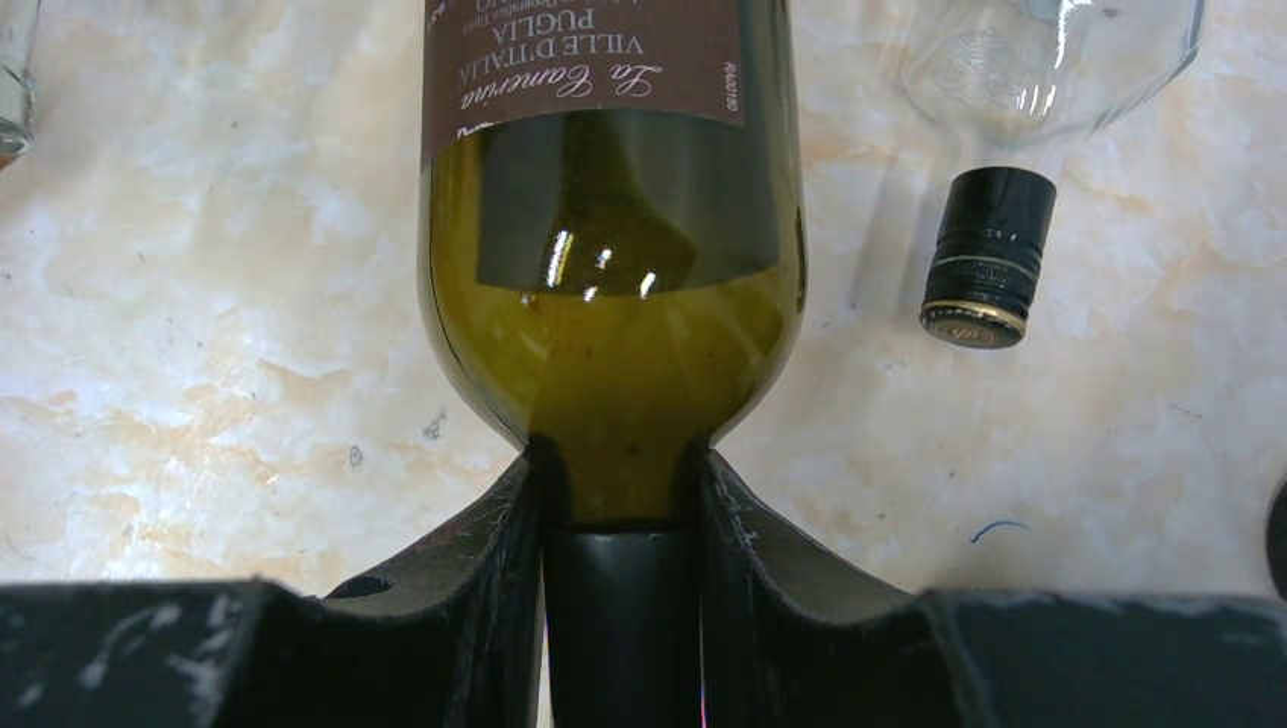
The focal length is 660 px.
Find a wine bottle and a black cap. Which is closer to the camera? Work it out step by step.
Wine bottle: pixel (613, 220), depth ≈ 9.9 cm
Black cap: pixel (985, 269), depth ≈ 18.1 cm
Comparison: 9.9 < 18.1
Closer: wine bottle
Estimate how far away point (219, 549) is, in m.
0.194
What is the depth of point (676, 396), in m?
0.110
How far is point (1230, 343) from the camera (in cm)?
23.9
